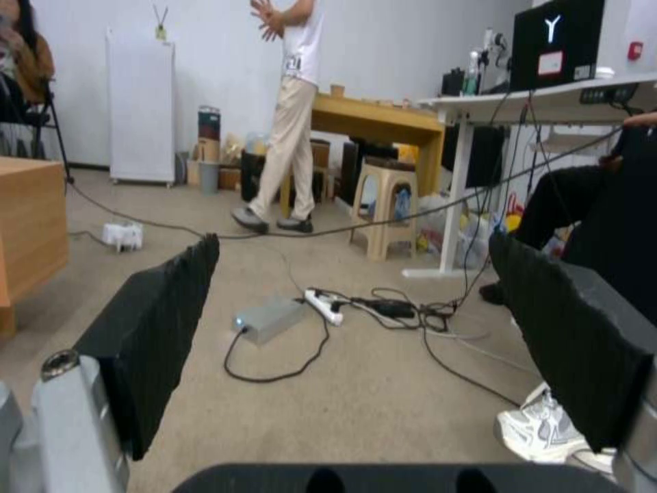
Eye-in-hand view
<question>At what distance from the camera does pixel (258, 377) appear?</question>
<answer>97.9 cm.</answer>
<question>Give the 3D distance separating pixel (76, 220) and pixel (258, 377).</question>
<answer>177.8 cm.</answer>
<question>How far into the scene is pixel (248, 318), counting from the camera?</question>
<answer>117.2 cm.</answer>
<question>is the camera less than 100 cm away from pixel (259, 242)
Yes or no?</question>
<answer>No.</answer>
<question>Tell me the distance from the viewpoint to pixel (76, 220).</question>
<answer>205.1 cm.</answer>
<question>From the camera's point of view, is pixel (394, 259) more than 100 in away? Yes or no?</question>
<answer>No.</answer>
